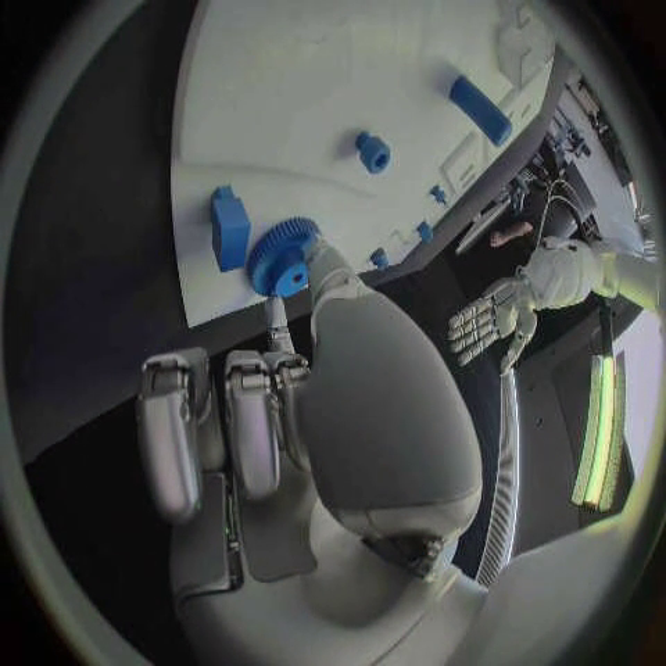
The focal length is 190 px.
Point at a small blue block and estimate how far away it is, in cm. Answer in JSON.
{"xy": [229, 226], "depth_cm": 6.0}
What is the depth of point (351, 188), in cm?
10.8
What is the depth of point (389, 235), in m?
0.22
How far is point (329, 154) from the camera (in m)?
0.08
